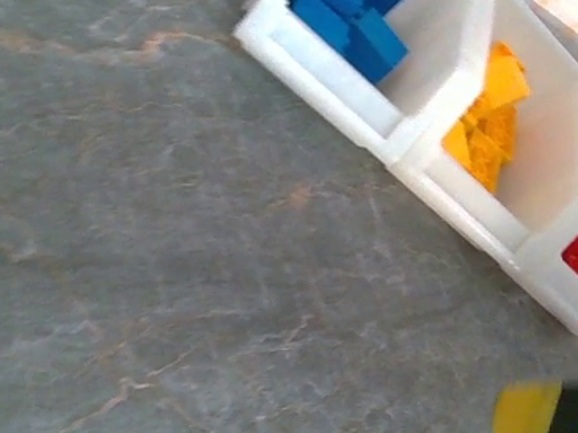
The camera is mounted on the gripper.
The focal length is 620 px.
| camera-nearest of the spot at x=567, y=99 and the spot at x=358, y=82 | The spot at x=358, y=82. |
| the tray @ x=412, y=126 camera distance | 37 cm. |
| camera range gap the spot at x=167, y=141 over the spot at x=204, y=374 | 4 cm. |
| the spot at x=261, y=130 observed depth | 36 cm. |
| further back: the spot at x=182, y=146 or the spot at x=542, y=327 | The spot at x=542, y=327. |
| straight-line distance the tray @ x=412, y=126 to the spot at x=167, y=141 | 14 cm. |
